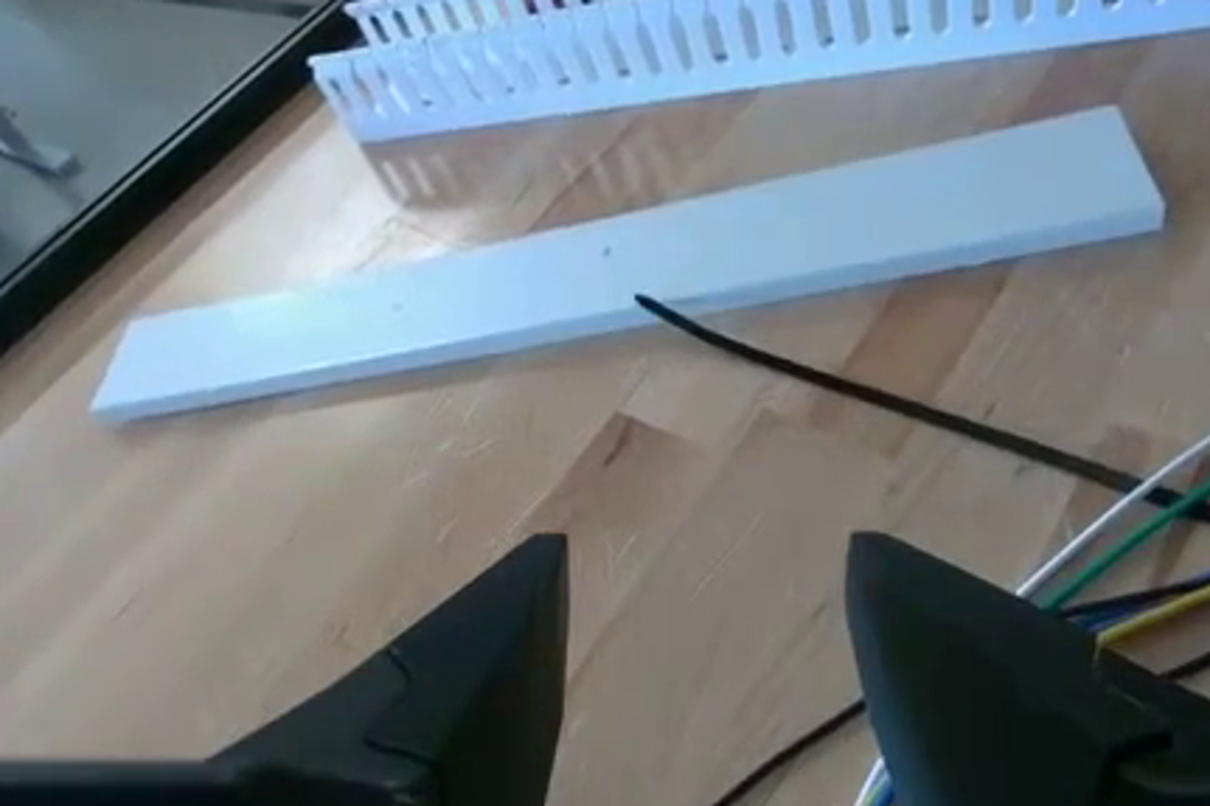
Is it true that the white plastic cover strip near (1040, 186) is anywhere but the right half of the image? no
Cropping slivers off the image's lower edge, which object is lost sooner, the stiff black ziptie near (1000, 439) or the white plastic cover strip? the stiff black ziptie
